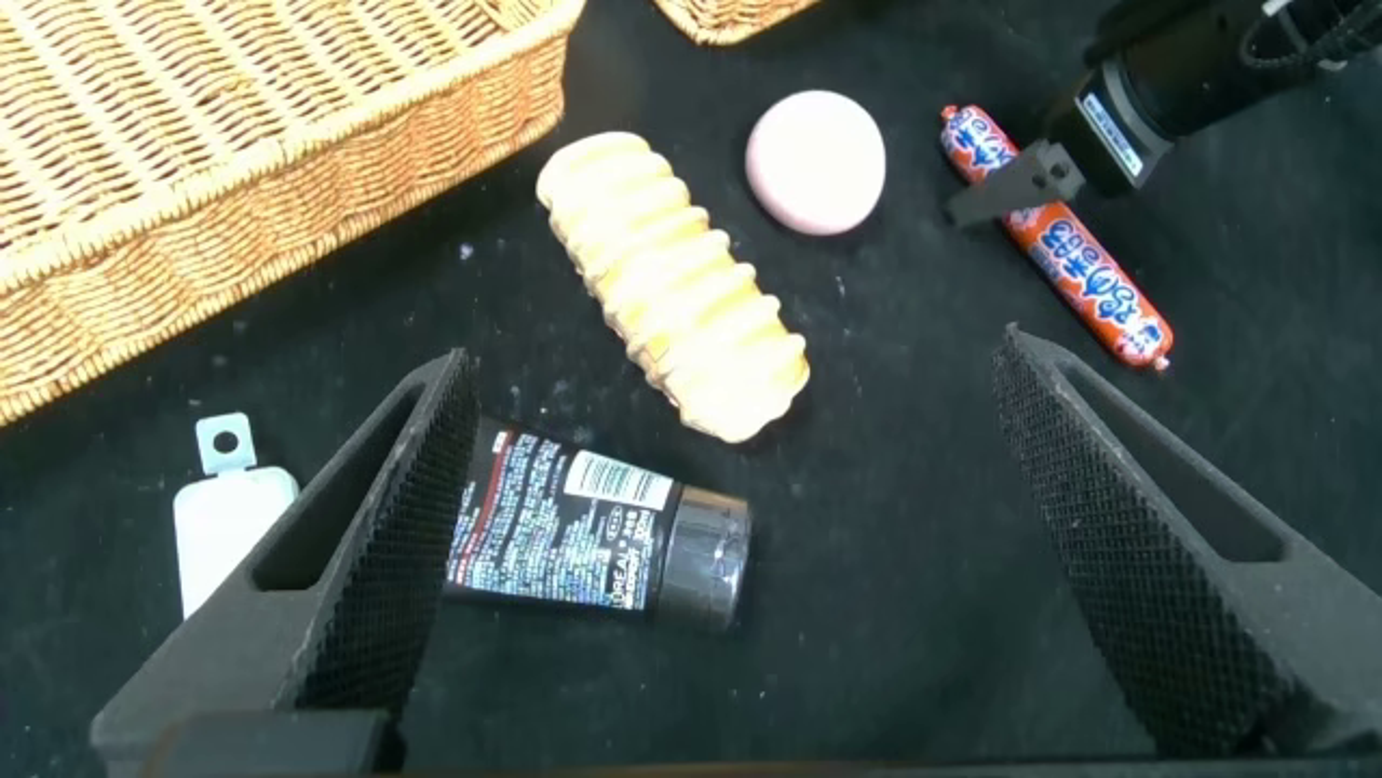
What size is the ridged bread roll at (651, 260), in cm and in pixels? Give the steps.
True size ≈ 14.4 cm
Opposite edges: (564, 147), (771, 418)
Size in the image = √((771 − 564)² + (418 − 147)²) = 341 px
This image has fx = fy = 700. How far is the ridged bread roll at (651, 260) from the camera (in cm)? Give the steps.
Distance from the camera = focal length × true size / size in the image = 700 × 14.4 / 341 = 29.6 cm
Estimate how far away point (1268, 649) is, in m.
0.069
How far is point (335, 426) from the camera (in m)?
0.262
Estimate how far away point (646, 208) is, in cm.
28.7
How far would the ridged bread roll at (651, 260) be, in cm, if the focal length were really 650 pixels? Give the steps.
Distance from the camera = focal length × true size / size in the image = 650 × 14.4 / 341 = 27.4 cm
